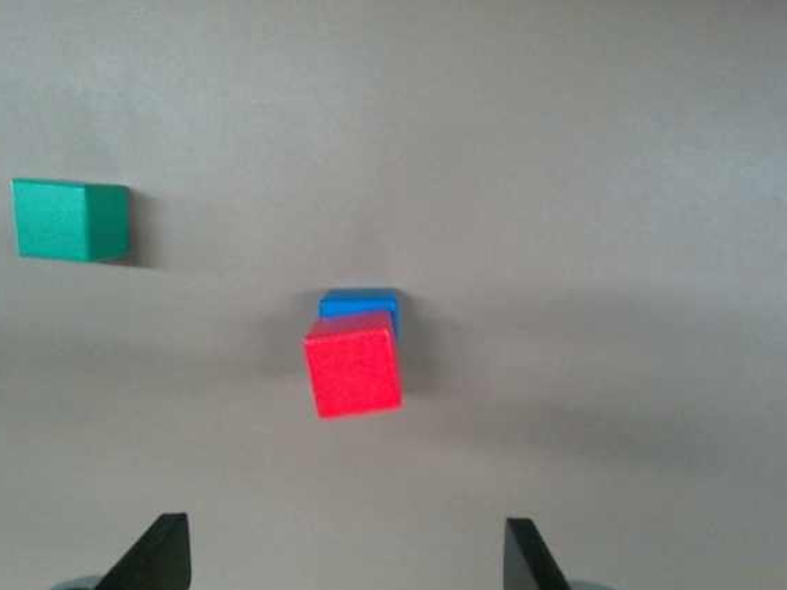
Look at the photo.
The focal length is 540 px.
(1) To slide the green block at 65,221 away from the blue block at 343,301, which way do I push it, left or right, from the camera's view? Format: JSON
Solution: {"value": "left"}
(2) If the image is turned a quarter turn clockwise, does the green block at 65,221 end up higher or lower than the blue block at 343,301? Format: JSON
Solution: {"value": "higher"}
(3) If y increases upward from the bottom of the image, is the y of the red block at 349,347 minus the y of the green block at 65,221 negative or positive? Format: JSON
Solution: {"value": "negative"}
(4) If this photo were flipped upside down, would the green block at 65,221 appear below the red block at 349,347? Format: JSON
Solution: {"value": "yes"}
